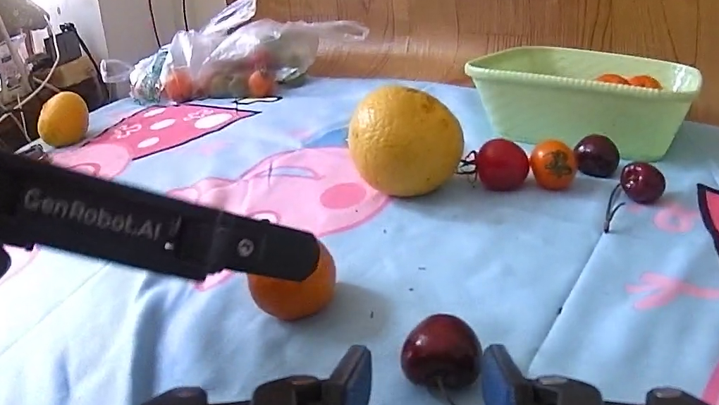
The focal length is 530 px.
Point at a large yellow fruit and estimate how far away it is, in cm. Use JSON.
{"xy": [403, 138], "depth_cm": 27.8}
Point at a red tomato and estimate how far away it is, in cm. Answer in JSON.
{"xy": [501, 161], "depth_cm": 29.2}
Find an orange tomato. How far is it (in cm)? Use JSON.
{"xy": [552, 161], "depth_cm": 28.4}
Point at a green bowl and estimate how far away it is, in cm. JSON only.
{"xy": [536, 94], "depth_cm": 34.0}
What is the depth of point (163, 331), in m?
0.211
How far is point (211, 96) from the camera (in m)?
0.576
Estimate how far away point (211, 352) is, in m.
0.199
